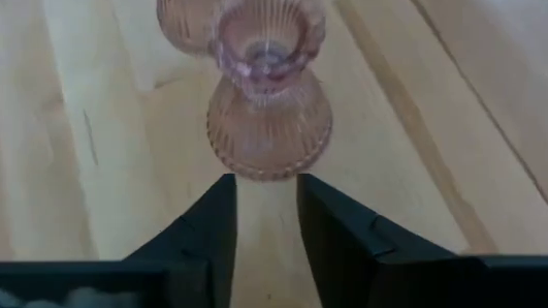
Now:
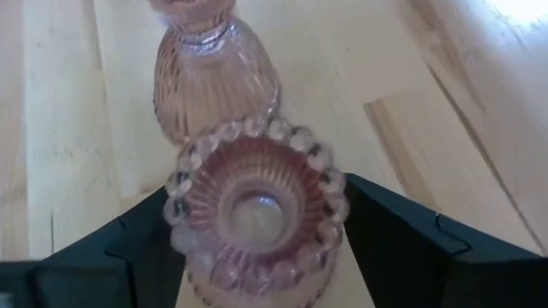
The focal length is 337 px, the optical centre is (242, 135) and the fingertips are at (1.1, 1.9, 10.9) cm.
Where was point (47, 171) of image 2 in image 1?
[76, 75]
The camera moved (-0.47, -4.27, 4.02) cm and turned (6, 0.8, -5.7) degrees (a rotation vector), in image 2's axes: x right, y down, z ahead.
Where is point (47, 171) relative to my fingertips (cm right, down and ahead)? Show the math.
Match in image 1: (76, 75)
Lens distortion: small
Corrected for the turn = (76, 75) rotated by (-6, -0.8, 5.7) degrees = (78, 94)
Parallax in y = 94 - 171 = -77 px
Pixels from centre = 94 - 135 = -41 px
Depth = (focal length * move down - pixels from centre * move ahead) / parallax = (337 * (-4.27) - (-41) * 4.02) / (-77) = (-1438.99 - (-164.82)) / (-77) = -1274.17 / (-77) = 16.5 cm
Right of the camera = (x - centre x) * depth / focal length = (47 - 242) * 16.5 / 337 = -9.5 cm
Down from the camera = (y - centre y) * depth / focal length = (171 - 135) * 16.5 / 337 = 1.8 cm
Offset = (right, down, depth) - fingertips = (-9.5, 1.8, 16.5) - (1.1, 1.9, 10.9) = (-10.6, -0.1, 5.6) cm
Between the fingers? no
